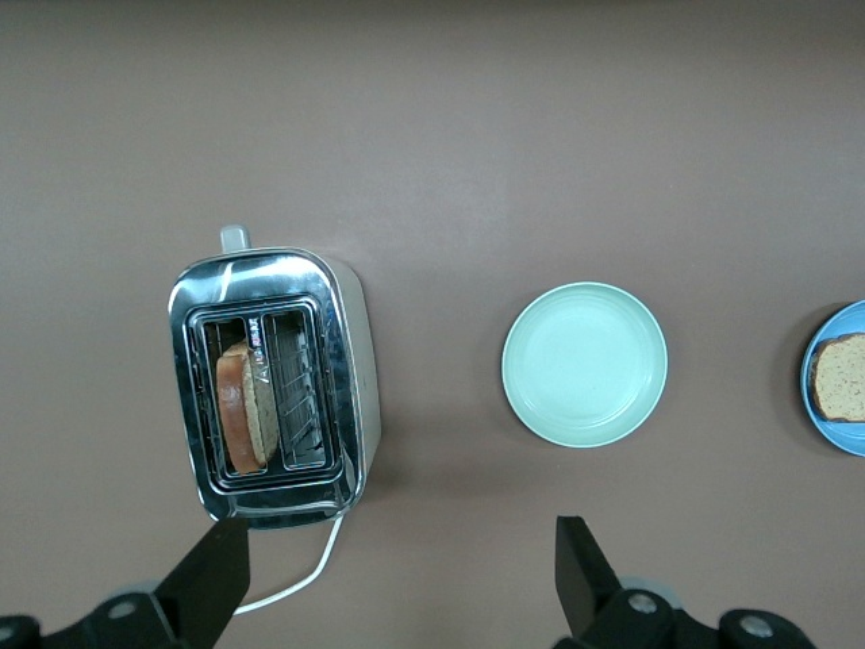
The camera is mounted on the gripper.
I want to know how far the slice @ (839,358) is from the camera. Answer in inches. 24.7 inches
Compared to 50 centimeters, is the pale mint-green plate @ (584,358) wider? no
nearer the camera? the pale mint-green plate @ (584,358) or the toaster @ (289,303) the toaster
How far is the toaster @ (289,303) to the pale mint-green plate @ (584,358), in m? 0.362 meters
